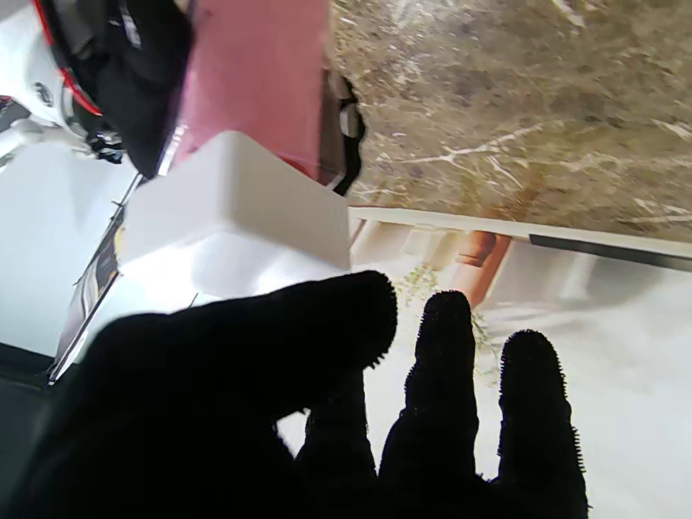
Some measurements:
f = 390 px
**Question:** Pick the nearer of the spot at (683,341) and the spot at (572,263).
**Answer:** The spot at (683,341)

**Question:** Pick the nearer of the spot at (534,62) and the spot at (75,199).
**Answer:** The spot at (534,62)

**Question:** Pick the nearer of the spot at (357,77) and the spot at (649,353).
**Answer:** The spot at (357,77)

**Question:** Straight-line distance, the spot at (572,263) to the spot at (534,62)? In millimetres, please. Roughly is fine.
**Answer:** 402 mm

